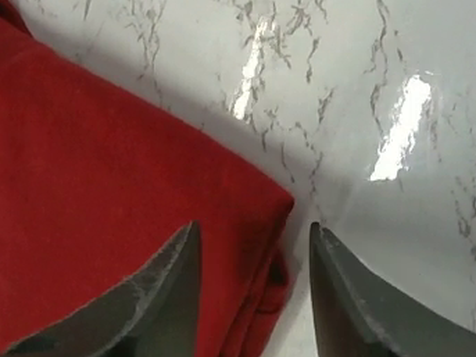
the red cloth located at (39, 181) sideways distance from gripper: left: 9 centimeters
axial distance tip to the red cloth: 5 centimeters
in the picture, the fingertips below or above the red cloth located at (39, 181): below
